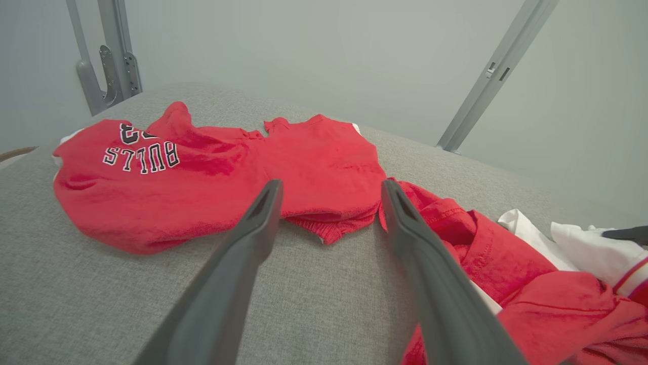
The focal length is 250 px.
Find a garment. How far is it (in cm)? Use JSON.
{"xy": [158, 185], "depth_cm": 19.5}
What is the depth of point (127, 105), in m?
0.349
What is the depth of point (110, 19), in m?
0.659
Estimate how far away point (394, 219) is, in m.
0.084
